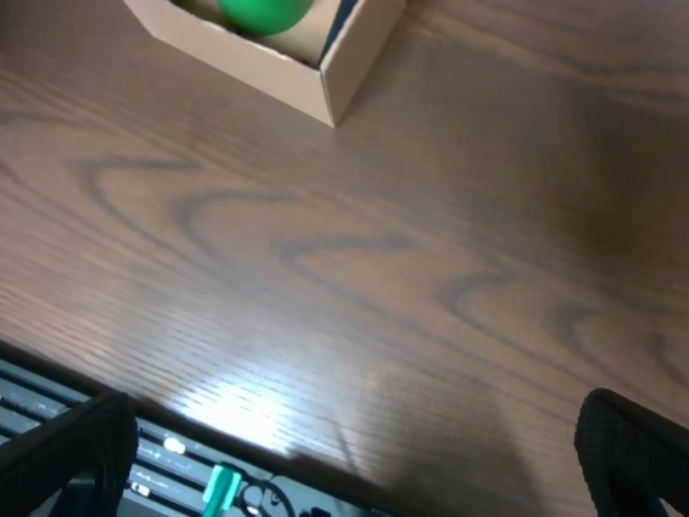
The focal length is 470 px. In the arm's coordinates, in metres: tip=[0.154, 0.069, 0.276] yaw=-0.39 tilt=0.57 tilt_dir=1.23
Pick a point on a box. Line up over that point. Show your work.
Box: at (317, 91)
Spot straight below the gripper: (366, 349)
Error right in the image ≈ -0.035 m
Error up in the image ≈ 0.189 m
Image right, in the arm's axes = (cos(yaw), sin(yaw)) = (cos(-0.39), sin(-0.39)) = (0.925, -0.380)
Image up, in the arm's axes = (-sin(yaw), cos(yaw)) = (0.380, 0.925)
Move = error right · image right + error up · image up = -0.035 · (0.925, -0.380) + 0.189 · (0.380, 0.925) = (0.039, 0.188) m
Goal = tip + move = (0.154, 0.069) + (0.039, 0.188) = (0.193, 0.257) m
Length of the move = √(0.039² + 0.188²) = 0.192 m
Already lined up (within 0.02 m)? 0.192 ≥ 0.02, so no
